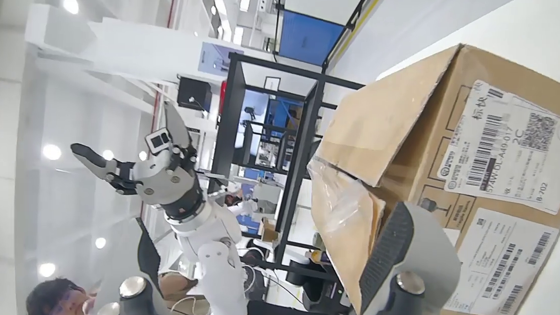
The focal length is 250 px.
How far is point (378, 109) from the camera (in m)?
0.27
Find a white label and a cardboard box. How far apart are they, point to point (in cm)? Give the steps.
White label: at (511, 149), depth ≈ 18.8 cm
Cardboard box: at (466, 134), depth ≈ 18.6 cm
Difference in the image plane ≈ 4.3 cm
Depth difference = 18.8 - 18.6 = 0.2 cm
Straight-line distance = √(difference in the image plane² + depth difference²) = √(4.3² + 0.2²) = 4.3 cm
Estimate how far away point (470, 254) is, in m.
0.21
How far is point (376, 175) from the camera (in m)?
0.22
